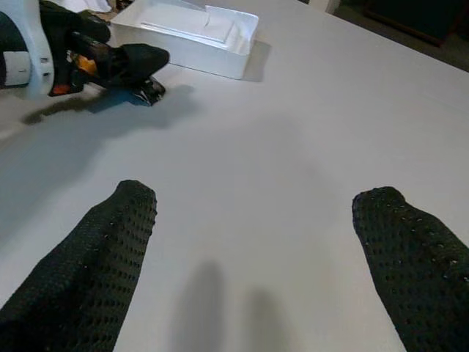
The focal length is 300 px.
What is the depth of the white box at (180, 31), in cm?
32.6
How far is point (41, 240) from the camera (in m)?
0.172
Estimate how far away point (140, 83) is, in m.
0.269
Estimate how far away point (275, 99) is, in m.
0.318
